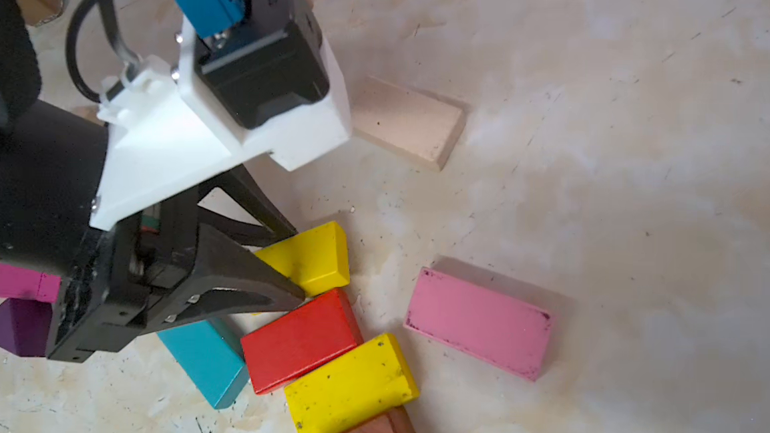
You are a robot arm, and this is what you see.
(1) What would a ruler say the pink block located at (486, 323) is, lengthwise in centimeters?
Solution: 6.2
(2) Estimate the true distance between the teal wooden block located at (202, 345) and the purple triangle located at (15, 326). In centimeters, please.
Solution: 14.1
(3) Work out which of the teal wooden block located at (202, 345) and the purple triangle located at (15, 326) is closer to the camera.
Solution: teal wooden block
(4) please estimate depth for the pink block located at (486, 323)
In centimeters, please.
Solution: 20.2
